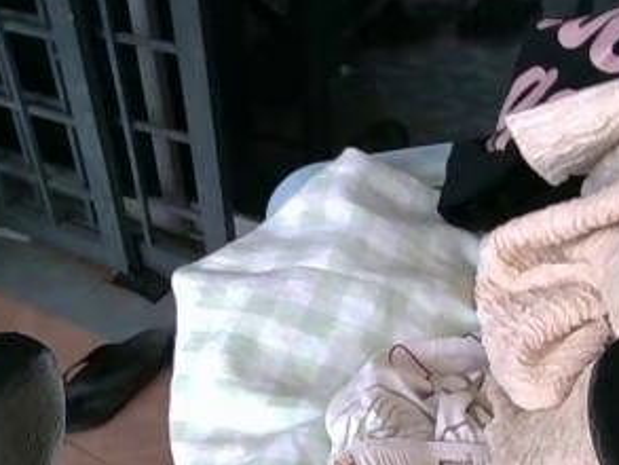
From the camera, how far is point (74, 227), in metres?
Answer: Maybe 1.340 metres.
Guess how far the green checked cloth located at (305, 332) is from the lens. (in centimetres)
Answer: I'd say 36.8 centimetres.
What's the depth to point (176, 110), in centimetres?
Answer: Looks like 118.6 centimetres.
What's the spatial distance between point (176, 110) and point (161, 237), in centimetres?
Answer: ~20.6 centimetres
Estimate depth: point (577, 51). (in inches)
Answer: The camera is 13.4 inches from point (577, 51).
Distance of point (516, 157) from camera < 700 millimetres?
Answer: Yes.
